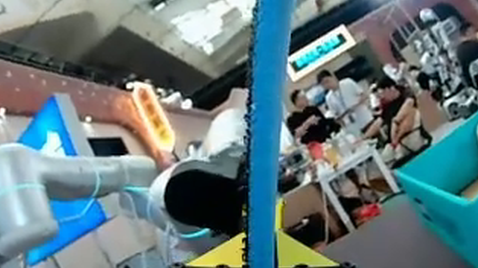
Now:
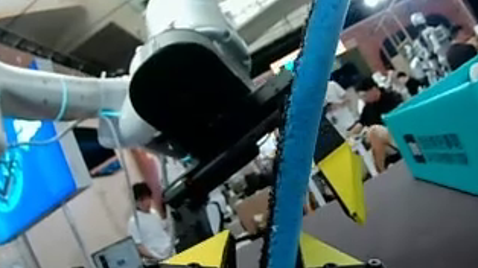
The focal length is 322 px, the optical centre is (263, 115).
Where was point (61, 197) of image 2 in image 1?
[91, 226]
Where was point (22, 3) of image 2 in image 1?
[28, 14]
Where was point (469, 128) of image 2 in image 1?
[465, 225]
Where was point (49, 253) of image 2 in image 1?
out of view
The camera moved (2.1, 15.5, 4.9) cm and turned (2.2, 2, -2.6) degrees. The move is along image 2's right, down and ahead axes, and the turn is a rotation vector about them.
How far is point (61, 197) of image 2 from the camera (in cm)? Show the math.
In image 1: (91, 226)
Lens distortion: too large to triangulate
Estimated depth ≈ 115.8 cm
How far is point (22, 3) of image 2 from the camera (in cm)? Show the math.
In image 1: (28, 14)
Lens distortion: too large to triangulate
Estimated depth ≈ 350.7 cm
